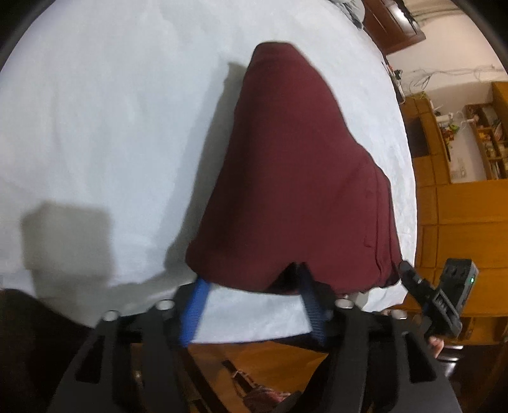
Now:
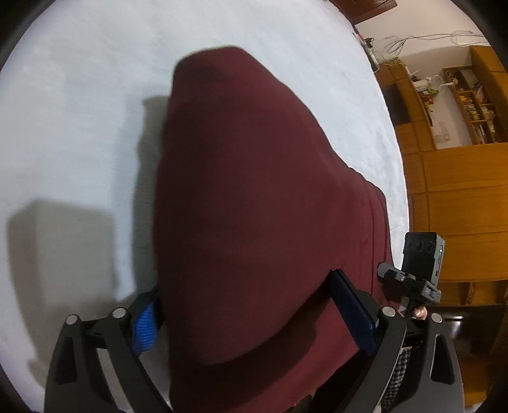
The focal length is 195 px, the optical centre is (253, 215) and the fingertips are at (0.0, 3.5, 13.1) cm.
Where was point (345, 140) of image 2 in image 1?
[360, 138]
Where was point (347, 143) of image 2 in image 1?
[362, 141]
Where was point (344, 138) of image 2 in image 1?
[360, 136]
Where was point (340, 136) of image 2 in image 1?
[354, 132]
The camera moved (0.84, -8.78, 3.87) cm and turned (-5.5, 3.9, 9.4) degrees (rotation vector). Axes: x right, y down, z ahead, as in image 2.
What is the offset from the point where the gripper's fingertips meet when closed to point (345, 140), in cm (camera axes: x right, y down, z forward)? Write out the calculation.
In image 1: (360, 138)
Lens distortion: too large to triangulate
Depth ≈ 25.7 cm
Right of the camera ≈ 13.9 cm
Down from the camera ≈ -11.3 cm
Offset = (right, down, depth) - fingertips = (13.9, -11.3, 25.7) - (0.0, 3.5, 13.1) = (13.9, -14.8, 12.6) cm
If I closed now, would that point be between the fingertips? no
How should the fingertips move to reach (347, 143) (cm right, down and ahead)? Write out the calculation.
In image 1: (362, 141)
Lens distortion: too large to triangulate
Depth ≈ 26.0 cm
Right of the camera ≈ 14.4 cm
Down from the camera ≈ -11.0 cm
Offset = (right, down, depth) - fingertips = (14.4, -11.0, 26.0) - (0.0, 3.5, 13.1) = (14.4, -14.5, 12.9) cm
If I closed now, would that point be between the fingertips? no
